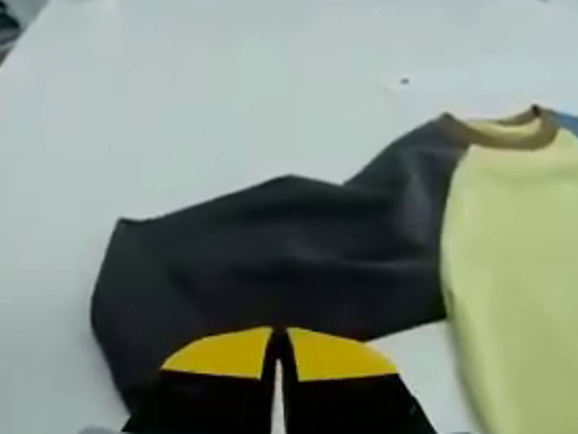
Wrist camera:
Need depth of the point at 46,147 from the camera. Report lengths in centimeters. ~35.1 centimeters
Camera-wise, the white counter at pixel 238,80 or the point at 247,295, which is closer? the point at 247,295
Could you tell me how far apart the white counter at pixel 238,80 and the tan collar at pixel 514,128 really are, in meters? ~0.285 meters
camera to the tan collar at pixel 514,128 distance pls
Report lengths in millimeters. ~382 millimeters
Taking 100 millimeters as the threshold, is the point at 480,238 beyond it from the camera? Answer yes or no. yes
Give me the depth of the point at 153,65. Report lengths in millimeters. ~471 millimeters
